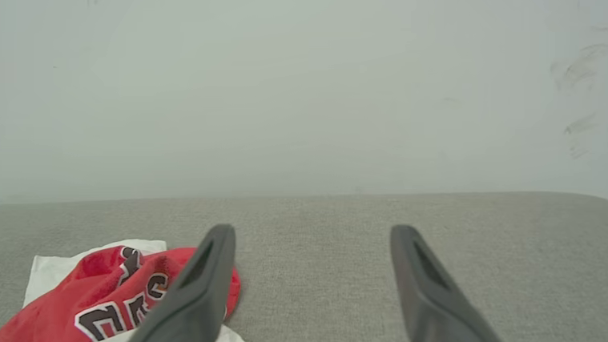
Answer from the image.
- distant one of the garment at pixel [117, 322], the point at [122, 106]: point at [122, 106]
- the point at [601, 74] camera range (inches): 23.2
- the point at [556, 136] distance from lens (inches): 24.9
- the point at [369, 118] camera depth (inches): 25.7
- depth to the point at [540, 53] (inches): 23.1
